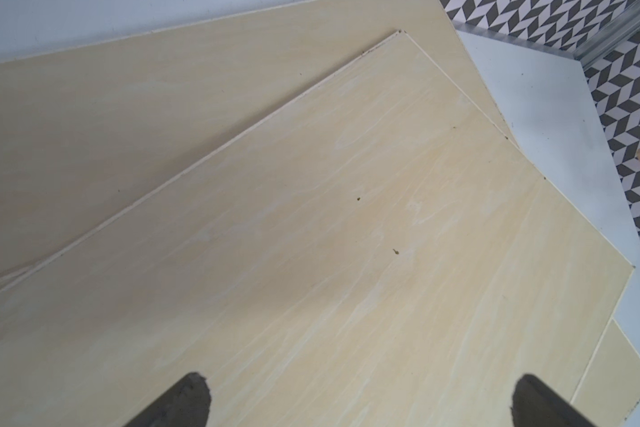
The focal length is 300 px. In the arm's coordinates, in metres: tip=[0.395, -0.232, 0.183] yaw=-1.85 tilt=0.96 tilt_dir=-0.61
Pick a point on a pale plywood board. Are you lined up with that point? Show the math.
Pale plywood board: at (362, 350)
Going straight down, the gripper lands at: (255, 393)
Offset right in the picture ≈ 0.075 m
Offset up in the picture ≈ 0.027 m
Picture right, in the arm's axes = (cos(yaw), sin(yaw)) = (cos(-1.85), sin(-1.85)) = (-0.276, -0.961)
Picture up, in the arm's axes = (-sin(yaw), cos(yaw)) = (0.961, -0.276)
Move = offset right × picture right + offset up × picture up = 0.075 × (-0.276, -0.961) + 0.027 × (0.961, -0.276) = (0.005, -0.080) m
New position = tip + move = (0.395, -0.232) + (0.005, -0.080) = (0.400, -0.312) m
Length of the move = √(0.005² + (-0.080)²) = 0.080 m
Lined up (within 0.02 m)? 0.080 ≥ 0.02, so no
